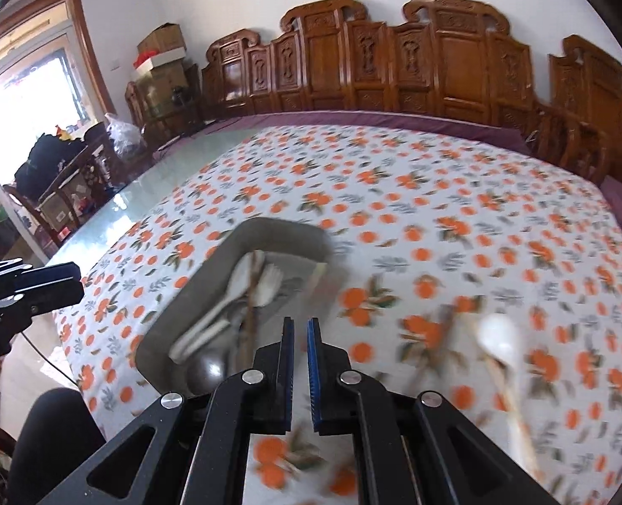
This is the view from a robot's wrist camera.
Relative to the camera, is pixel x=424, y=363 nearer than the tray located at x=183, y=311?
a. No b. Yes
b.
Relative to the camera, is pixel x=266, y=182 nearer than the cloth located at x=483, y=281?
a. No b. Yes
a.
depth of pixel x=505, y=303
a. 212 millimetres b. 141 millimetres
a.
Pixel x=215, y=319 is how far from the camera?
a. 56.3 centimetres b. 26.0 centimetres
b.
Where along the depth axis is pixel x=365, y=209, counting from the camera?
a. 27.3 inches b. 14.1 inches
b.
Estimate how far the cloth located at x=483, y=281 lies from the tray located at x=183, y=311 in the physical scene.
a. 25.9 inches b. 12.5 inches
b.
